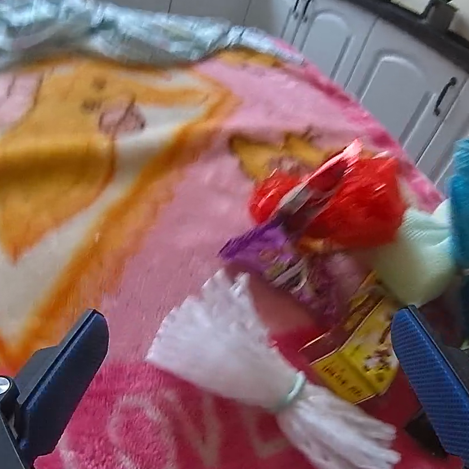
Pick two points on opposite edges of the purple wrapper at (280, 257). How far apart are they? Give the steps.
Physical size ≈ 7.9 cm
Opposite edges: (242, 234), (337, 293)
Apparent size = √((337 - 242)² + (293 - 234)²) = 112 px
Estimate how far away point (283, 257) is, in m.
0.222
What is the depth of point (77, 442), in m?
0.130
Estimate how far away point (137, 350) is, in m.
0.177
